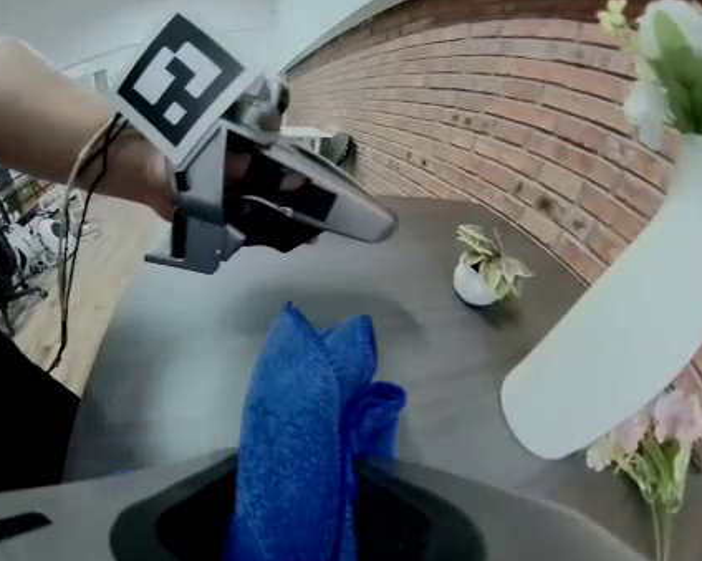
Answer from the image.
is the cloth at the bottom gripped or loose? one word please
gripped
What's the depth to the blue cloth at 302,399? Round it.
Maybe 9 cm.
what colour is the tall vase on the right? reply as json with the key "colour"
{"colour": "white"}
Camera-to-spot at 118,265 range? Round it.
139 cm or so.
Say which is nearer to the lens: the spot at 275,495 or the spot at 447,151.
the spot at 275,495
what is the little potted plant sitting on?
the little potted plant is on the dark grey table.
